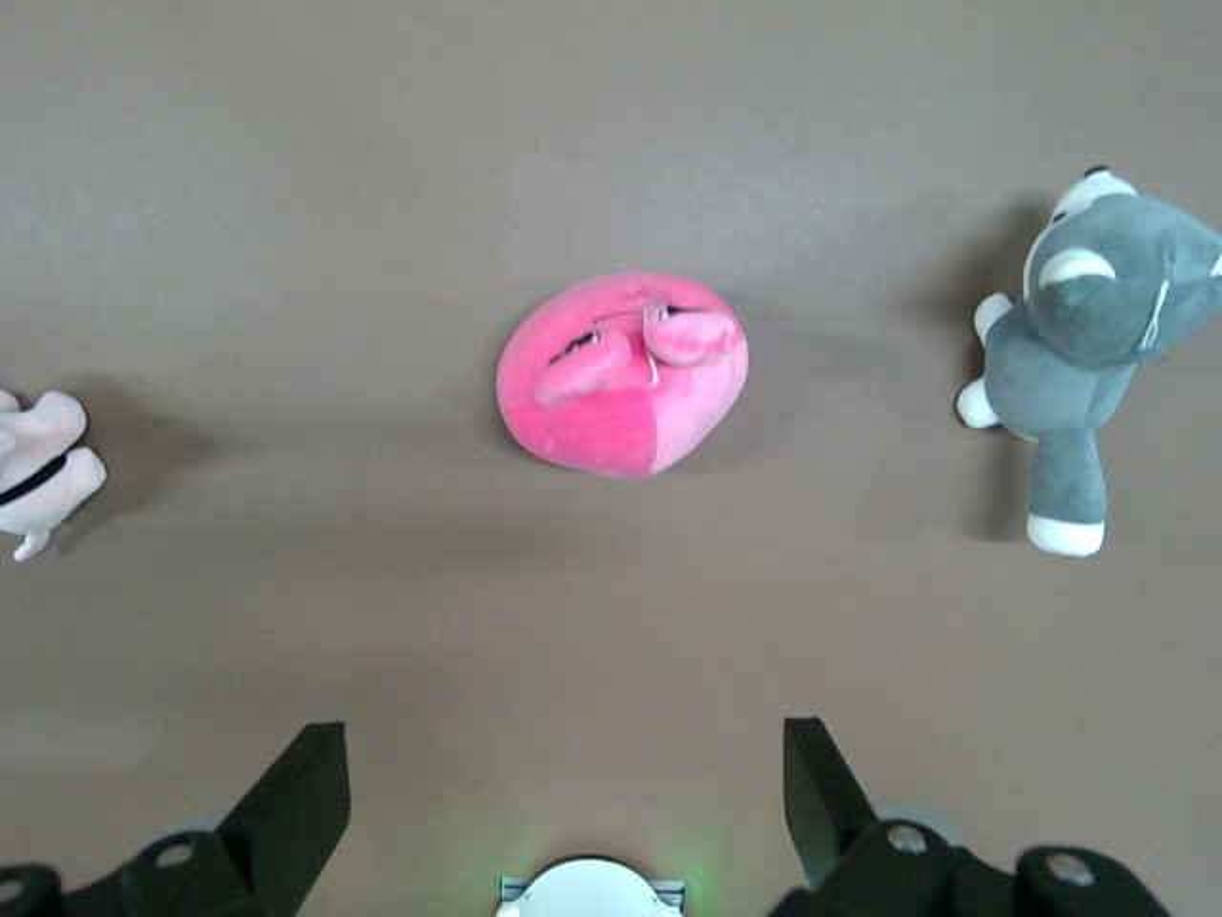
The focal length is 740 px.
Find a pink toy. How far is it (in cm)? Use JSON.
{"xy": [625, 367], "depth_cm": 46.3}
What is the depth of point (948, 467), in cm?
64.4
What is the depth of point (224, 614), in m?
0.671
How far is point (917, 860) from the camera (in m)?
0.099
